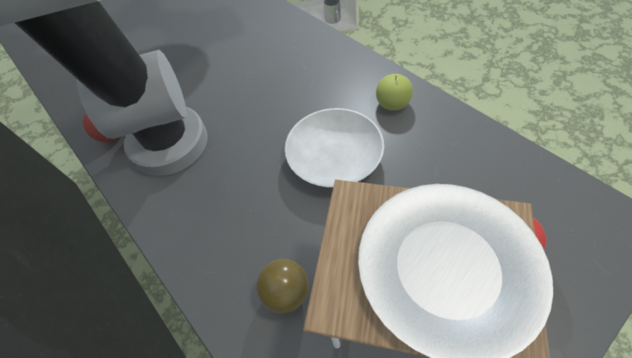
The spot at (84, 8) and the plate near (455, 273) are 17.6 inches apart.
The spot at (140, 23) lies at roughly 34.6 inches from the camera.
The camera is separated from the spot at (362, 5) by 80.2 inches.
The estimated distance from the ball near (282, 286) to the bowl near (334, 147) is 10.5 inches.
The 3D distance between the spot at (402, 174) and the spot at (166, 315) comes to 39.4 inches.
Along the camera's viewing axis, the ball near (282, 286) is 17.0 inches out.
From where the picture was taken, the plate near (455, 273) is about 12.6 inches away.
